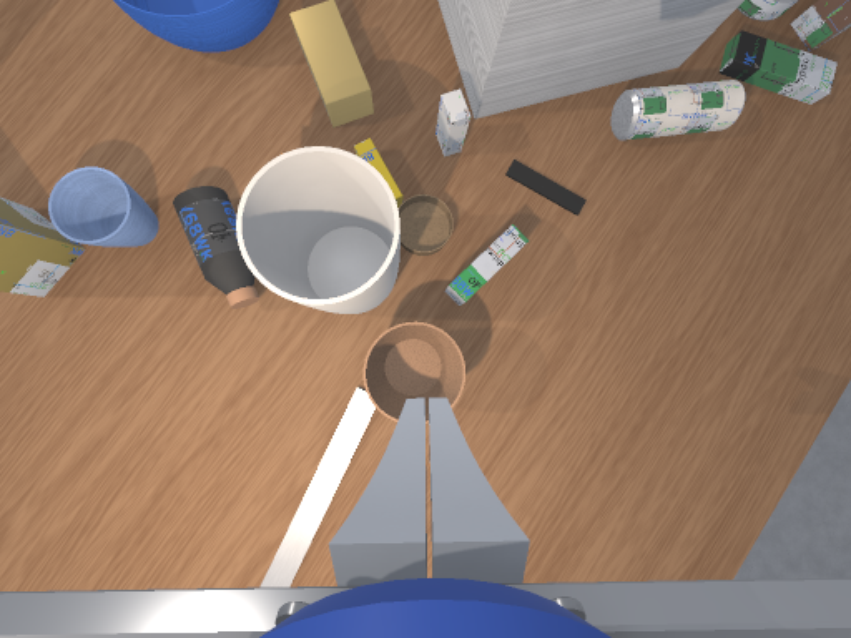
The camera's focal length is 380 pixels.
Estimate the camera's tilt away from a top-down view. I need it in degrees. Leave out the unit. 5
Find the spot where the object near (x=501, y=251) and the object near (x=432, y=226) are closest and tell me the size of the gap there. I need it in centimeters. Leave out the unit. 3.8
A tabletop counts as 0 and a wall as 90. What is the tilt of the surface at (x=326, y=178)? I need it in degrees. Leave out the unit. 89
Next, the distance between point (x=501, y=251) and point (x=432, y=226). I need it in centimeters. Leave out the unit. 9.3
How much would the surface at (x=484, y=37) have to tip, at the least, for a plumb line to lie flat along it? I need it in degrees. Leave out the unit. 0
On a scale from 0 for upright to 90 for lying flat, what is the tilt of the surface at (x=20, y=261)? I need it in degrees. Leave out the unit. 0
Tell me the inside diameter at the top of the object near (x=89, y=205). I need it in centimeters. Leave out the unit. 7.1
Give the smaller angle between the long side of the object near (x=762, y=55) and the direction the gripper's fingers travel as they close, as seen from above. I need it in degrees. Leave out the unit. 18
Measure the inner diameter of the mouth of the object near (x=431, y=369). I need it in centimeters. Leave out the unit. 9.0
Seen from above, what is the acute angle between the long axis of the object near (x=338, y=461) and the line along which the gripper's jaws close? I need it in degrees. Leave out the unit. 64
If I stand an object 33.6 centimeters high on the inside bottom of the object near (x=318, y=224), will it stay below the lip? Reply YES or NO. NO.
